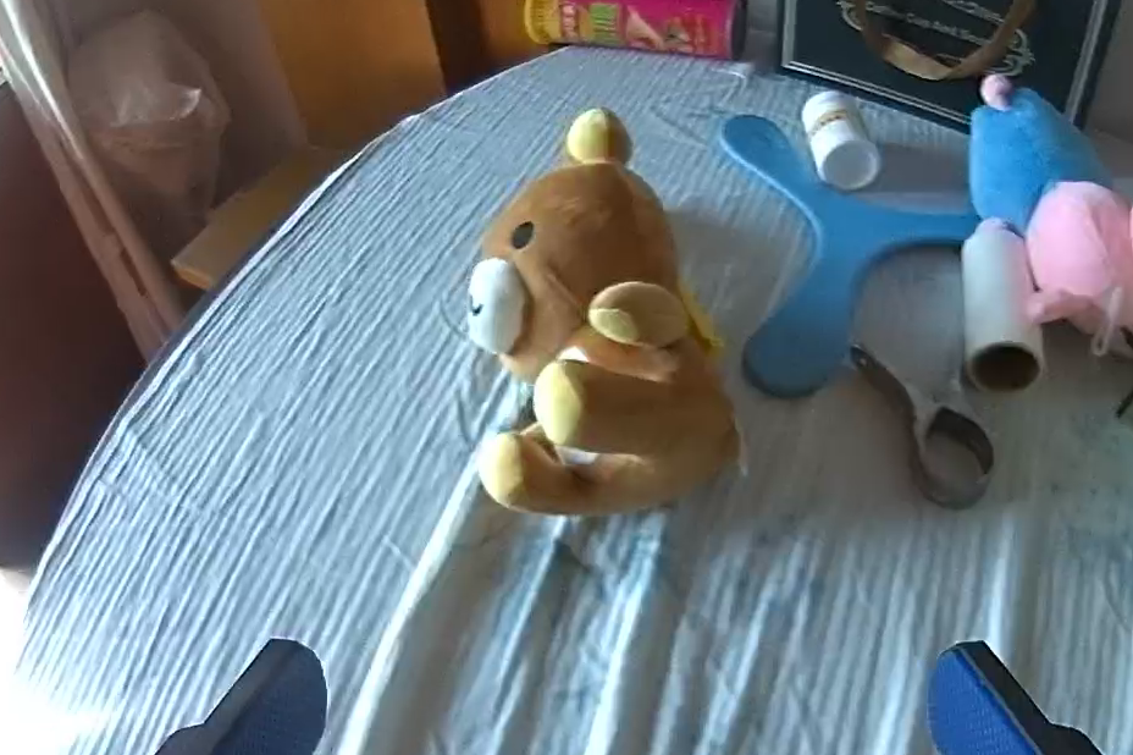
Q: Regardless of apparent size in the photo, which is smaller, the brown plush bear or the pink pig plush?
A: the pink pig plush
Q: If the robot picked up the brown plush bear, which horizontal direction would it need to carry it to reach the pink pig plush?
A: right
